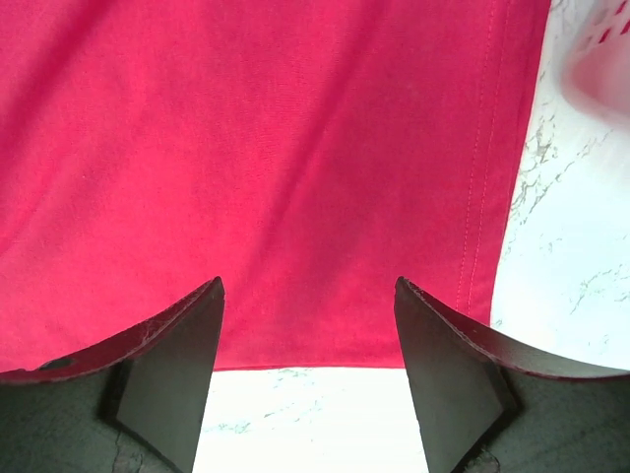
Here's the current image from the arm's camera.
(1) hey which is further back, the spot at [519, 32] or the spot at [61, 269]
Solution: the spot at [61, 269]
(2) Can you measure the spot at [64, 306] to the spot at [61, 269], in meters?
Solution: about 0.023 m
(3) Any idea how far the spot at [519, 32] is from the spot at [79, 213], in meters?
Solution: about 0.231 m
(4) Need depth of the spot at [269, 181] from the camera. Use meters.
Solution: about 0.194 m
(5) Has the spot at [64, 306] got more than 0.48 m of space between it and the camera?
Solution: no
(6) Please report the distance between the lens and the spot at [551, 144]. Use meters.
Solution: about 0.196 m
